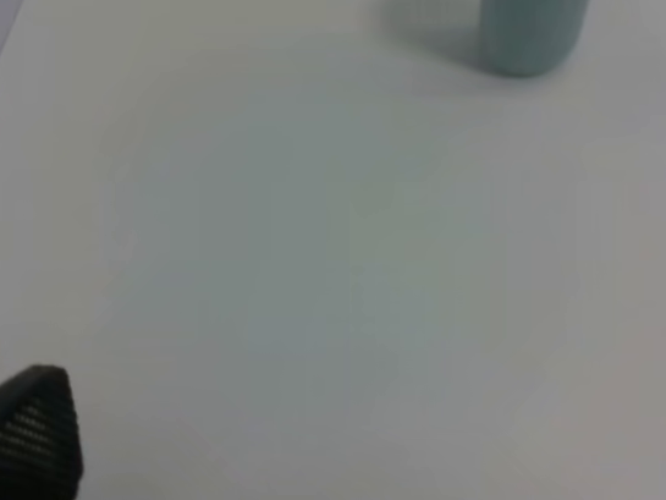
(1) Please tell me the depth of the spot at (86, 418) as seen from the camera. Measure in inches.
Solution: 13.7 inches
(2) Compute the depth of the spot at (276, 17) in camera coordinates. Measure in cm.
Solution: 52.9 centimeters
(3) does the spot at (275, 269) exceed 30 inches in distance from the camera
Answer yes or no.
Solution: no
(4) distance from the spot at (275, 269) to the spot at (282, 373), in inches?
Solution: 2.4 inches
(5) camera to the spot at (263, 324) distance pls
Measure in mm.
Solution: 371 millimeters
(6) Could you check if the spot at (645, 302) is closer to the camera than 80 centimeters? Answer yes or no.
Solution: yes
